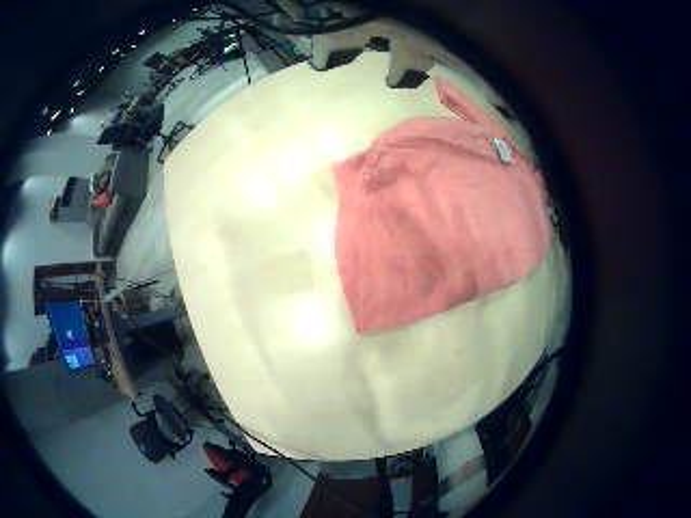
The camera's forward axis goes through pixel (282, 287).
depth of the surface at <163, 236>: That's 59.0 inches.
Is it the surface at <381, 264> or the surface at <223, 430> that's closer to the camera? The surface at <381, 264>, it seems.
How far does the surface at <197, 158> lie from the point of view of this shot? Close to 9.6 inches.
